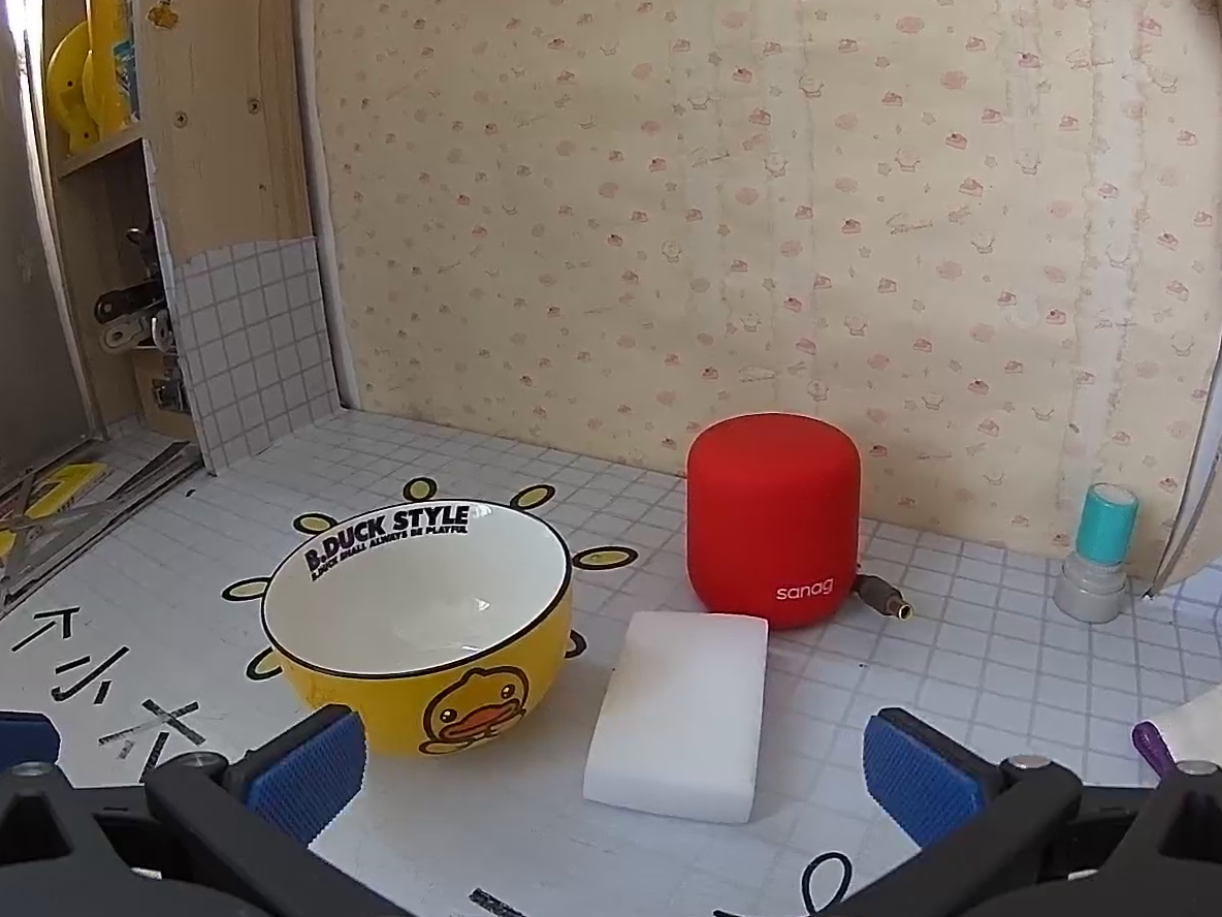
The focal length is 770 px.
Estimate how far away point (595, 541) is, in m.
0.418
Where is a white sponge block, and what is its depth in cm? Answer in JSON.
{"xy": [677, 734], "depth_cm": 26.2}
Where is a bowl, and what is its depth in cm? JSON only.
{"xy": [430, 613], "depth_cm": 31.1}
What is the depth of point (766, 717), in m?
0.296
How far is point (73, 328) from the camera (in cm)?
56.0
